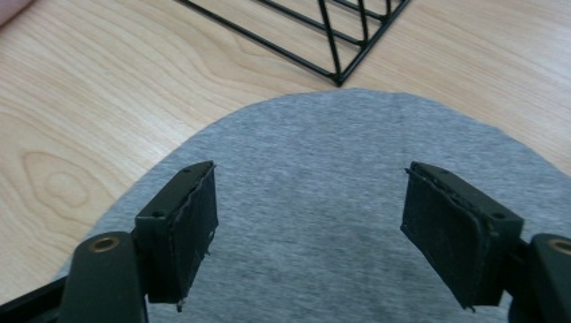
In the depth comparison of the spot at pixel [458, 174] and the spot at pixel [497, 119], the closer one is the spot at pixel [458, 174].
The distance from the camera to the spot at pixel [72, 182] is fourteen centimetres.
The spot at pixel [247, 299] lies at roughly eleven centimetres from the camera.
